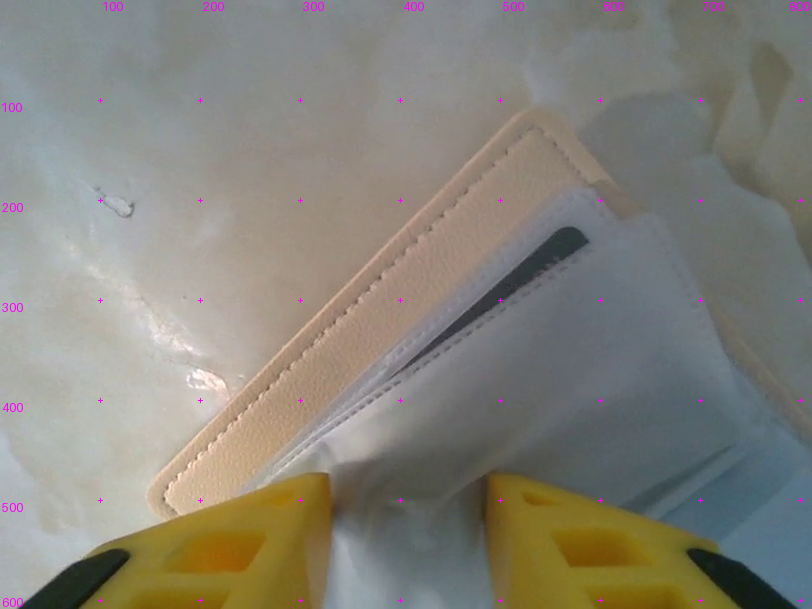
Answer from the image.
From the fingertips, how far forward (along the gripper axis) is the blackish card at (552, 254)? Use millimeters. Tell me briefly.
About 10 millimetres.
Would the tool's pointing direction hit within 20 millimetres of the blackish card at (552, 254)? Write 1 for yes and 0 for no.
0
